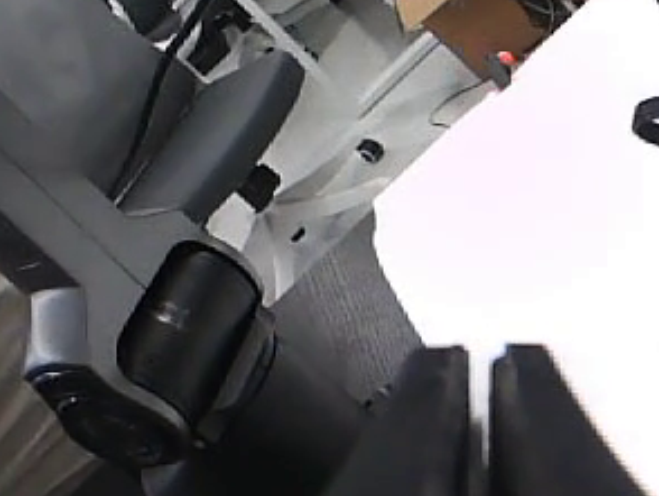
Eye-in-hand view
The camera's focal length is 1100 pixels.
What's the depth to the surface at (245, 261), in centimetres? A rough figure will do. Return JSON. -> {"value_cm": 54}
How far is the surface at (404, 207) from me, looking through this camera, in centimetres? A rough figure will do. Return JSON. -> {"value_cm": 75}
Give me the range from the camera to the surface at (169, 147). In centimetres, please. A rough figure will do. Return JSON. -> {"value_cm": 289}
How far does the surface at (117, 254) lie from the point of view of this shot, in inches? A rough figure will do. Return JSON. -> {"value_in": 20}
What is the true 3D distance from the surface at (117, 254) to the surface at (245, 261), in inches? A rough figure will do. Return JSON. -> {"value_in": 3}
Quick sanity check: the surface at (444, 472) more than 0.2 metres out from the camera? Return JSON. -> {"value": false}
